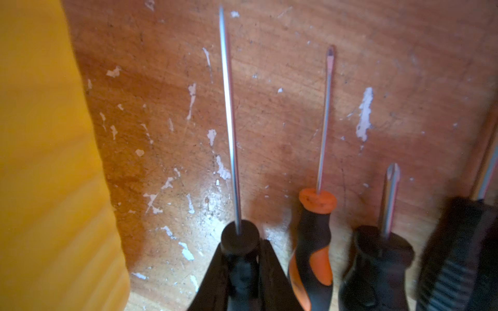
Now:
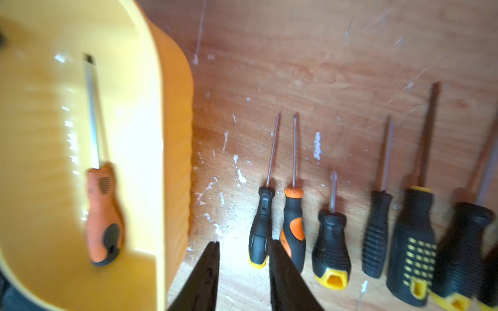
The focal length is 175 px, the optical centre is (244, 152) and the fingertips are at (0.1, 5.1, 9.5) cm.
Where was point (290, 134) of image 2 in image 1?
[315, 90]
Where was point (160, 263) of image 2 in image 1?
out of view
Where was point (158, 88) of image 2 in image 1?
out of view
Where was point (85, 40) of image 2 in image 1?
out of view
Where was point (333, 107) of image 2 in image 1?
[408, 35]
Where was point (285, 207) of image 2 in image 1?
[301, 227]
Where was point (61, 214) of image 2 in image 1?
out of view
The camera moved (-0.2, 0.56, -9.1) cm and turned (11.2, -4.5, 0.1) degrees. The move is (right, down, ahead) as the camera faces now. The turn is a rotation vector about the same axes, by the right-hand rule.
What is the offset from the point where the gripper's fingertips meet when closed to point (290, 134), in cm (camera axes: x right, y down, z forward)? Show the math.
In image 1: (315, 90)
Lens distortion: small
With the camera's turn undone = (315, 90) rotated by (-11.2, 4.5, -0.1) degrees = (328, 125)
Shift in x = 328 − 290 = 38 px
Pixels from centre = 328 − 244 = 84 px
Depth = (focal length × move right − pixels from centre × move ahead) / shift = (175 × (-0.2) − 84 × (-9.1)) / 38 = (-35 − (-764.4)) / 38 = 729.4 / 38 = 19.2 cm
Right of the camera = (x − centre x) × depth / focal length = (290 − 244) × 19.2 / 175 = 5.0 cm
Down from the camera = (y − centre y) × depth / focal length = (134 − 152) × 19.2 / 175 = -2.0 cm
Offset = (right, down, depth) − fingertips = (5.0, -2.0, 19.2) − (0.1, 5.1, 9.5) = (4.9, -7.1, 9.7) cm
Between the fingers? no
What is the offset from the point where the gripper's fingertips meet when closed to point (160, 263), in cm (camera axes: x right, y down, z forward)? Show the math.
In image 1: out of view, so can't triangulate
Depth ≈ 11.7 cm
Right of the camera ≈ -5.6 cm
Down from the camera ≈ 6.9 cm
Offset = (right, down, depth) − fingertips = (-5.6, 6.9, 11.7) − (0.1, 5.1, 9.5) = (-5.7, 1.8, 2.2) cm
Between the fingers? no
